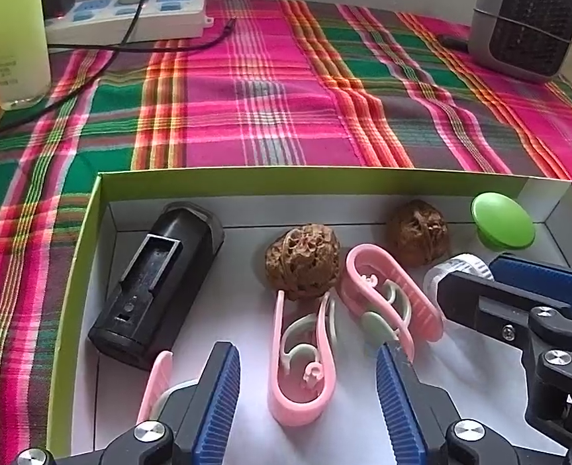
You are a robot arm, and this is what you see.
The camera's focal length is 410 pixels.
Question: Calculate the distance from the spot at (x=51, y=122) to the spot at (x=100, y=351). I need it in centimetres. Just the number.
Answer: 17.7

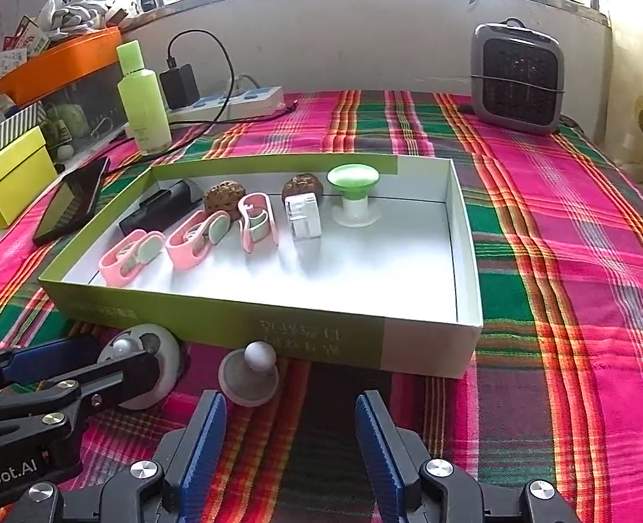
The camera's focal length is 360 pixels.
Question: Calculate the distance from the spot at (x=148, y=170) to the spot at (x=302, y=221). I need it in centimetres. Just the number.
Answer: 15.8

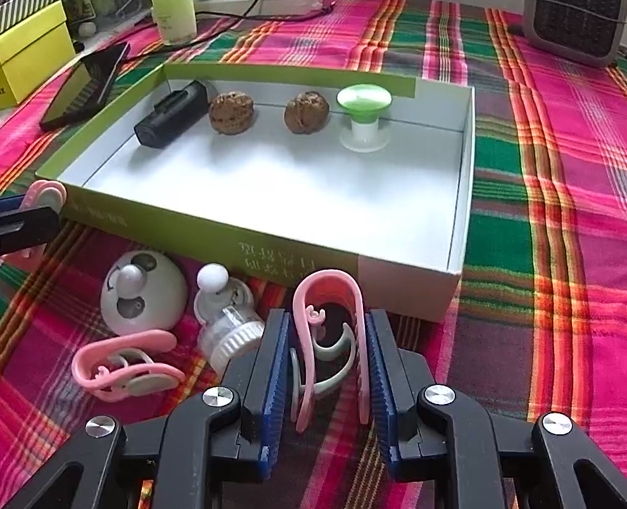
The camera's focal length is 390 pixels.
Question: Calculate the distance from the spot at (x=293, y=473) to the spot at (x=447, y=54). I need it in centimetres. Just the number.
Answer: 35.8

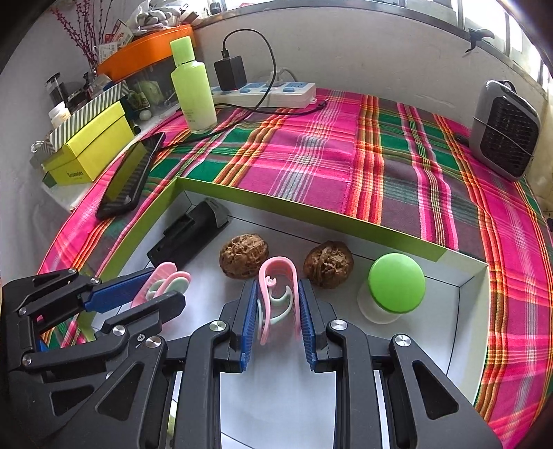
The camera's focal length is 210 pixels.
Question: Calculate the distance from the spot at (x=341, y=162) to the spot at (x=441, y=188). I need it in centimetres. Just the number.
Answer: 11.0

